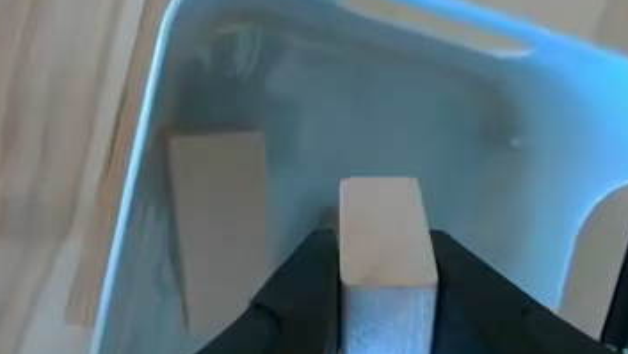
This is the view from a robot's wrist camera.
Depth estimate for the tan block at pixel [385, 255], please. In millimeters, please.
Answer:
90 mm from the camera.
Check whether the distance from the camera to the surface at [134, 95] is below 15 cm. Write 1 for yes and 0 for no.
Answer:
0
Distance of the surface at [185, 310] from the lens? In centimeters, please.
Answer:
About 18.9 cm.
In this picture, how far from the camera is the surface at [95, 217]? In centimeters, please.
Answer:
The depth is 20.1 cm.
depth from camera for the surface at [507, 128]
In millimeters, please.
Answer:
Depth: 215 mm.
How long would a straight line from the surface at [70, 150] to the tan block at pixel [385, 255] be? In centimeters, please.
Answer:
It's about 14.2 cm.
